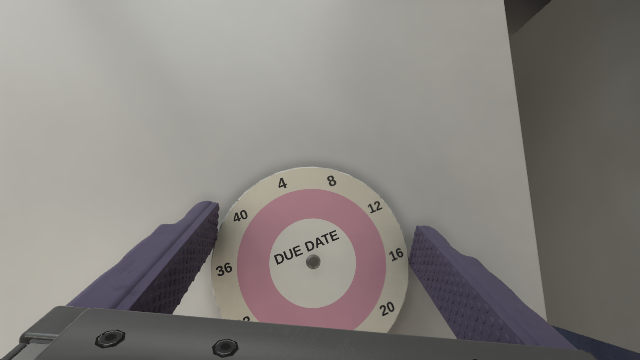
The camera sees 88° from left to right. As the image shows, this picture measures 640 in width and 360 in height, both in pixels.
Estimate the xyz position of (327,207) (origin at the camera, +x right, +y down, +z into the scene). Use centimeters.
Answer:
(0.4, 1.6, 19.0)

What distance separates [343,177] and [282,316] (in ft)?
0.274

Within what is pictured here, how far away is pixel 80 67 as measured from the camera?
0.214m

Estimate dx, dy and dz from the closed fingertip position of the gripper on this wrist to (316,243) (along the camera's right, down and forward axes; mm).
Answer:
(0, 5, 1)

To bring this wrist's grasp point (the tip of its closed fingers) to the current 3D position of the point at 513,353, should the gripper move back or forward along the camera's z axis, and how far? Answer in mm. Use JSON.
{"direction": "back", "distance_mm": 112}

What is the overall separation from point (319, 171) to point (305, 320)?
82 millimetres

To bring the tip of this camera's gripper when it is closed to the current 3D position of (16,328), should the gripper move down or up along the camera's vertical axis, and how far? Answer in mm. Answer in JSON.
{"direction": "down", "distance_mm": 53}

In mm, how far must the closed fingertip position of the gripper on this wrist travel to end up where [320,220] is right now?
9

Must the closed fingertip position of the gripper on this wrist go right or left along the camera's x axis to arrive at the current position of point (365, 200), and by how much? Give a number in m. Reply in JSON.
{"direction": "right", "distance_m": 0.028}

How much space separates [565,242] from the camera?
0.521 m

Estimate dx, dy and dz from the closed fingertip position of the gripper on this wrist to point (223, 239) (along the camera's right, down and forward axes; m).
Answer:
(-0.051, 0.002, -0.004)

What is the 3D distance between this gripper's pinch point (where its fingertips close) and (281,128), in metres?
0.078

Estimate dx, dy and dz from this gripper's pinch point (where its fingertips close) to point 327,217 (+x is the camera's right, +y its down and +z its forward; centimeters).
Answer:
(0.6, -0.9, 0.5)

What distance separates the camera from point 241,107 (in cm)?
22.0

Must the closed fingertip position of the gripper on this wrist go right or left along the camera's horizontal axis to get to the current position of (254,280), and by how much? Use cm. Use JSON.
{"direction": "left", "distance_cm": 3.3}

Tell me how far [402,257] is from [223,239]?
0.100m

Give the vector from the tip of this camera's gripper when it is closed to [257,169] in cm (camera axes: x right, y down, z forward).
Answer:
(-3.9, -3.7, 3.1)

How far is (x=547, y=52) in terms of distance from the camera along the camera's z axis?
55.6 cm

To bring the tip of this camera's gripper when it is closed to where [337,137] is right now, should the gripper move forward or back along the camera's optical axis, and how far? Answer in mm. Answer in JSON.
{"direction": "forward", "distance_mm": 40}

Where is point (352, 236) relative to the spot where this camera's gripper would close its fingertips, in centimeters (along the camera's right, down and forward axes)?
(2.0, 0.2, 0.4)
